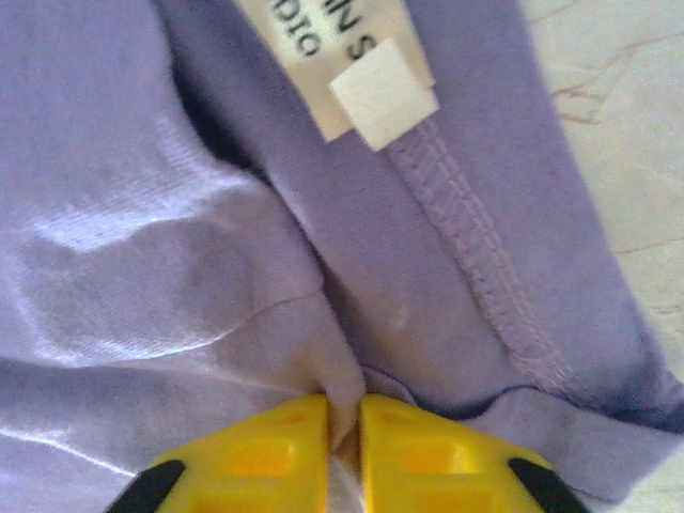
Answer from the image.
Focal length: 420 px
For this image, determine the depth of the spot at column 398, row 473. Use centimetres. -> Approximately 6.0 cm.
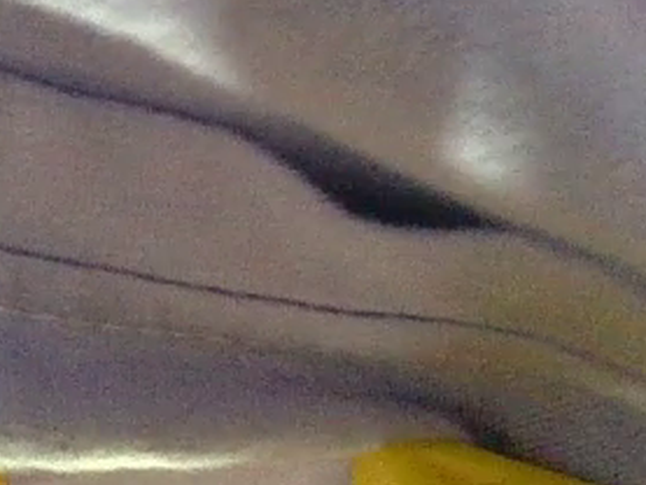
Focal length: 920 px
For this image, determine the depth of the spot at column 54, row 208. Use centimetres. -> Approximately 7.1 cm.
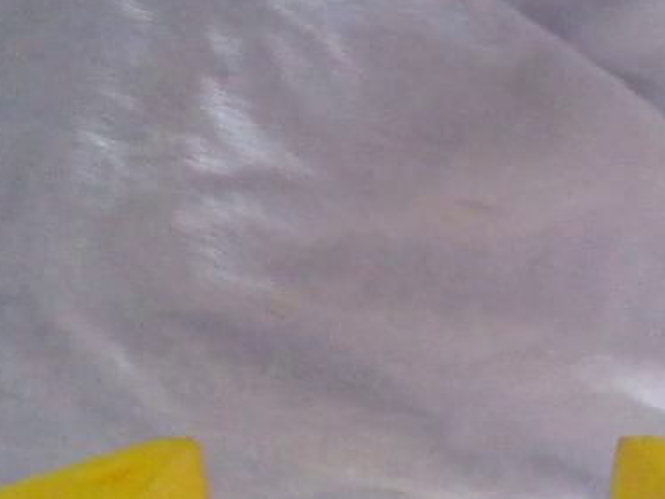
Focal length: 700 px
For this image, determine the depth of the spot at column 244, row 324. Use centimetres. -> Approximately 13.8 cm.
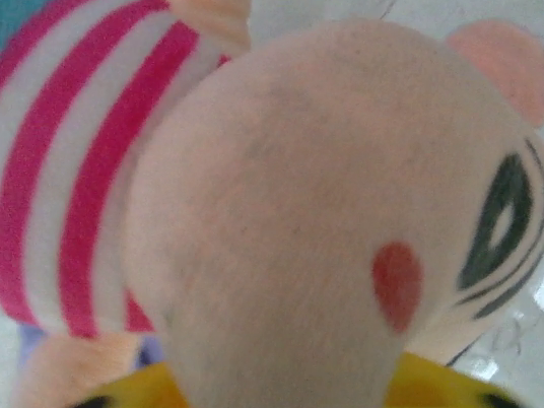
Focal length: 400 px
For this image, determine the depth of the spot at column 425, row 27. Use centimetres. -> Approximately 16.9 cm.
